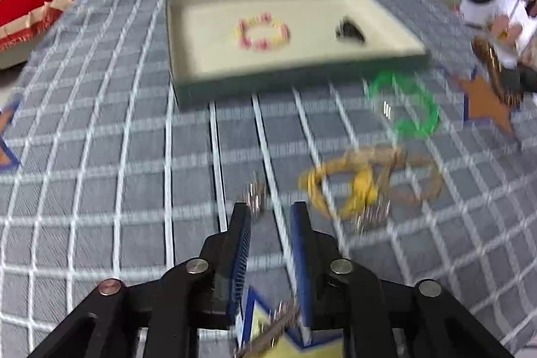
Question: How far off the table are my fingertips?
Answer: About 62 millimetres.

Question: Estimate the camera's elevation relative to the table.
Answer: About 186 millimetres.

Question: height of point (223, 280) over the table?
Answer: About 106 millimetres.

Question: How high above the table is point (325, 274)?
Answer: About 104 millimetres.

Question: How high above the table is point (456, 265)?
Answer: About 0 millimetres.

